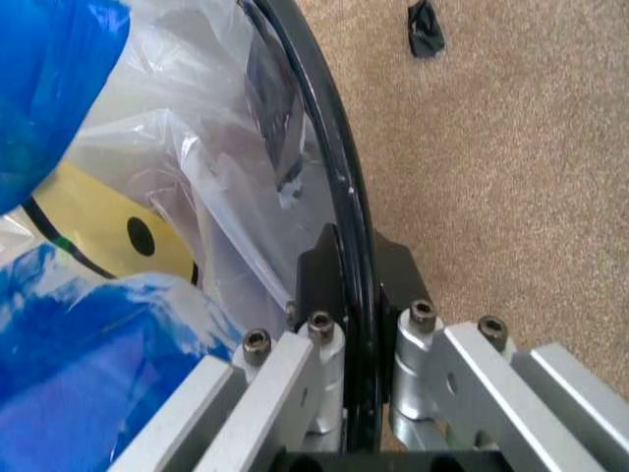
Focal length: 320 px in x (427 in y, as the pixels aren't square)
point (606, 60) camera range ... 29.6 cm
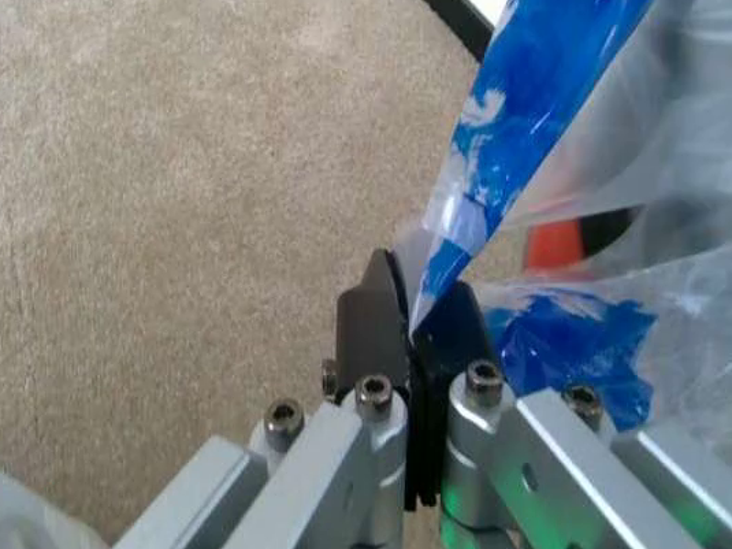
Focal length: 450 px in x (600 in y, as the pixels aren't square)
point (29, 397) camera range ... 38.3 cm
